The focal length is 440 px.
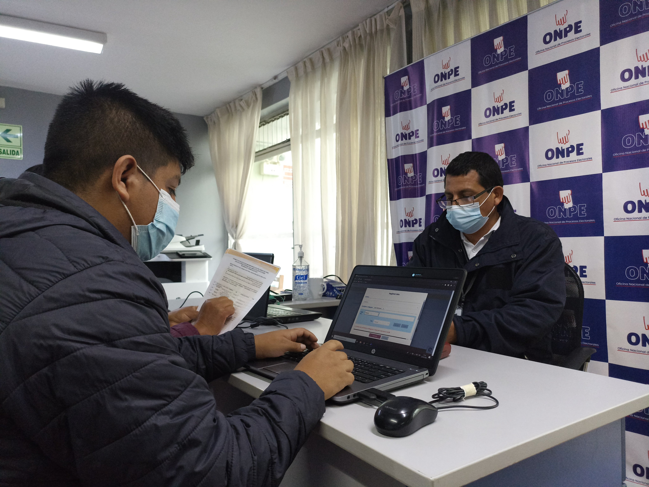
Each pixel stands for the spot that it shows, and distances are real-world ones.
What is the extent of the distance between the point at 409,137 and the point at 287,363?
228cm

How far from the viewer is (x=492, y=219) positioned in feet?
6.32

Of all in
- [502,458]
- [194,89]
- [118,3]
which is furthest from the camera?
[194,89]

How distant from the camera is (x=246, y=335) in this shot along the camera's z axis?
3.76 feet

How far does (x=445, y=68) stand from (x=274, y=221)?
3317 mm

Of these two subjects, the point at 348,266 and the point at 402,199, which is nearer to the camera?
the point at 402,199

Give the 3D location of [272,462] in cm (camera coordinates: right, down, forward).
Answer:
(-8, 34, 68)

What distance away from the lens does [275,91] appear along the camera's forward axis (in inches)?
198

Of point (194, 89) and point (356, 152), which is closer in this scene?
point (356, 152)

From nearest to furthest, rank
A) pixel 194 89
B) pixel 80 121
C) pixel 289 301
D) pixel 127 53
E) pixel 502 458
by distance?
pixel 502 458 < pixel 80 121 < pixel 289 301 < pixel 127 53 < pixel 194 89

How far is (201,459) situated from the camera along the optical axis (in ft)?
1.98

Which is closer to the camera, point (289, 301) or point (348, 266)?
point (289, 301)

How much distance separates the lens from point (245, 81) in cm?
499

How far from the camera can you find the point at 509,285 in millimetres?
1745

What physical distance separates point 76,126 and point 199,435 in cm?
62

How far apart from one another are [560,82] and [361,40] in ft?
6.57

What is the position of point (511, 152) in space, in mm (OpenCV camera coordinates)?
(1008, -491, 2369)

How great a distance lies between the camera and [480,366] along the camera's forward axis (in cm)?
110

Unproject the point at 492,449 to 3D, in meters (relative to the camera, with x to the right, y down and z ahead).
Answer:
(0.24, 0.30, 0.63)

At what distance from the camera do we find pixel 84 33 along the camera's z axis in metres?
3.68

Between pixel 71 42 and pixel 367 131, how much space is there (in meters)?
2.67

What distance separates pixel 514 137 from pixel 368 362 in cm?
181

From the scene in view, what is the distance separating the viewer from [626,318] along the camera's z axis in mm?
1879
